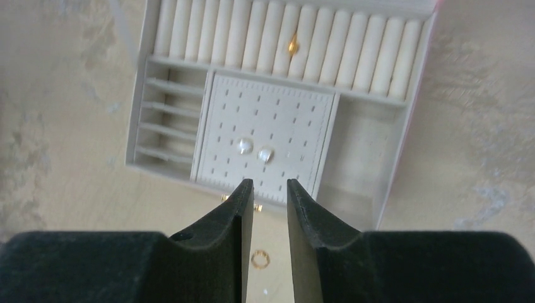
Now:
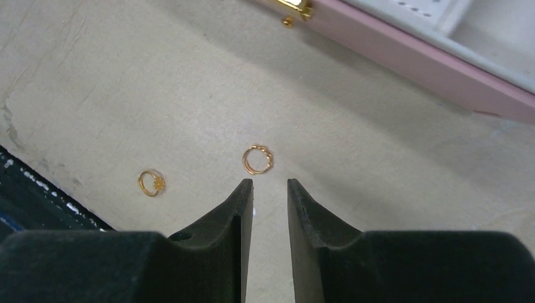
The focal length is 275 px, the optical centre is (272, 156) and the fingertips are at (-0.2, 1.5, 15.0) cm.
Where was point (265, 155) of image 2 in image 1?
[264, 256]
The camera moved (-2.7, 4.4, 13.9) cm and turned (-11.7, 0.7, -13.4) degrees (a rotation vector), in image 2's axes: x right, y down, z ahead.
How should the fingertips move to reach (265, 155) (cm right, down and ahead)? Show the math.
Match in image 1: (264, 256)
Lens distortion: small
With the camera's turn undone = (264, 256) rotated by (11.7, -0.7, 13.4) degrees = (246, 192)
Disparity in y = 192 - 155 = 37 px
Pixels from centre = 192 - 156 = 36 px
Depth = (focal length * move down - pixels from centre * move ahead) / disparity = (275 * 4.4 - 36 * 13.9) / 37 = (1210 - 500.4) / 37 = 709.6 / 37 = 19.2 cm
Right of the camera = (x - centre x) * depth / focal length = (265 - 272) * 19.2 / 275 = -0.5 cm
Down from the camera = (y - centre y) * depth / focal length = (155 - 156) * 19.2 / 275 = -0.1 cm
From the fingertips = (right, down, depth) - fingertips = (-0.5, -0.1, 19.2) - (-0.2, 1.5, 15.0) = (-0.3, -1.6, 4.2) cm
Between the fingers? no
